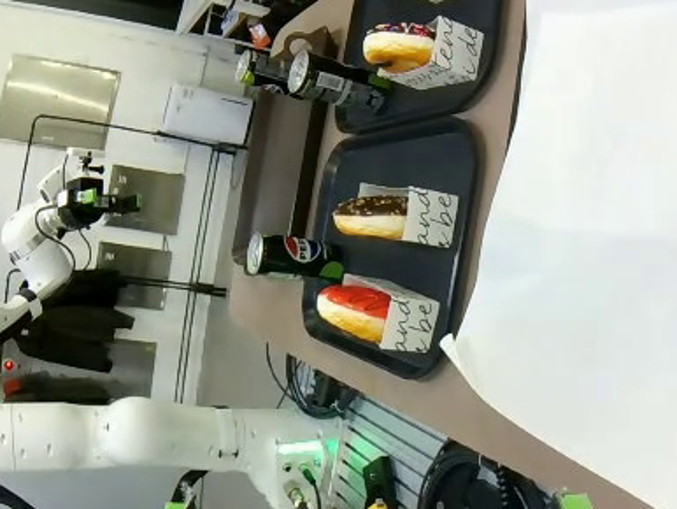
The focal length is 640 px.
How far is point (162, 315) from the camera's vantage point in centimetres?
305.3

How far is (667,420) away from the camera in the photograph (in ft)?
1.096

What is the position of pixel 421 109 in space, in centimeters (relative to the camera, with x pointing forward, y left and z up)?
(64.5, -8.4, 15.0)

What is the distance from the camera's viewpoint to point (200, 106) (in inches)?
121.98

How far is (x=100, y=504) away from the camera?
9.933ft

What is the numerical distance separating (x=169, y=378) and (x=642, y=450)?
294.5cm

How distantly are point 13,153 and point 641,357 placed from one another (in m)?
3.186

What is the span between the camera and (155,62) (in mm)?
3133

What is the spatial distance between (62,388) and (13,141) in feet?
4.137

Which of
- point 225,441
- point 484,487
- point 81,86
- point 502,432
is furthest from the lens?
point 81,86

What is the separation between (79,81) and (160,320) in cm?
128.7

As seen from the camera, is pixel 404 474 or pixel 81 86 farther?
pixel 81 86

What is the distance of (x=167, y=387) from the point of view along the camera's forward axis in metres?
3.056

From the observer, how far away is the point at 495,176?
0.532 metres

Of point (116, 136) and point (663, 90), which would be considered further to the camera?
point (116, 136)

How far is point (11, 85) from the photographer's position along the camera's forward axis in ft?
9.490

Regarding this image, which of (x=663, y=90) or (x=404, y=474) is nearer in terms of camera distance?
(x=663, y=90)

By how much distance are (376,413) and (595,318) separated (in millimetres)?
551

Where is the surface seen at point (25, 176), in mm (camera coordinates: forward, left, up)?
(2938, 1556, 426)

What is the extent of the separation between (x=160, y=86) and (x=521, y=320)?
119.00 inches

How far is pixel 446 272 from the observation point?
568mm

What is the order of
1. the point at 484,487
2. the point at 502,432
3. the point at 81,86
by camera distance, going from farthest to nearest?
the point at 81,86, the point at 484,487, the point at 502,432

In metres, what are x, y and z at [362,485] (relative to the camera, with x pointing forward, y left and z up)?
(0.894, -0.034, -0.337)
